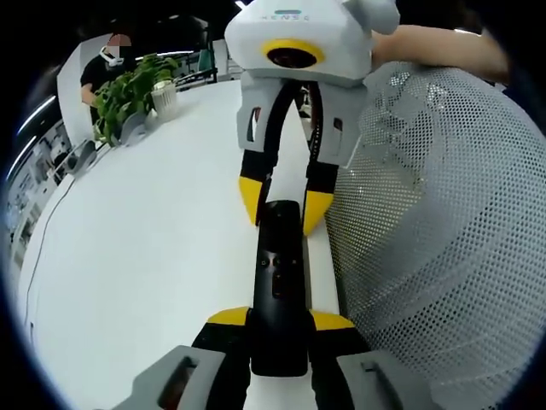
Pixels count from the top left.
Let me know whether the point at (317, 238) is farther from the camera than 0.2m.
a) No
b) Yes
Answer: a
